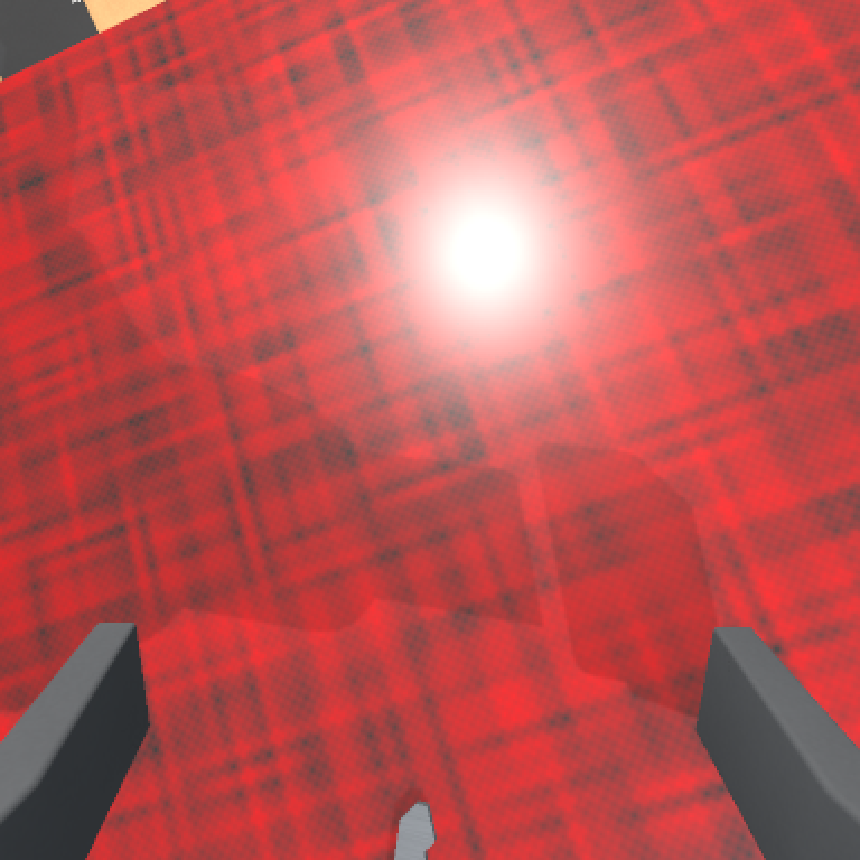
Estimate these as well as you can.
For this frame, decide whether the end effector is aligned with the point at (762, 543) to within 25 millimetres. No
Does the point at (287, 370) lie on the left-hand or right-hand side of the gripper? Left
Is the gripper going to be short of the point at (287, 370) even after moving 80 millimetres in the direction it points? No
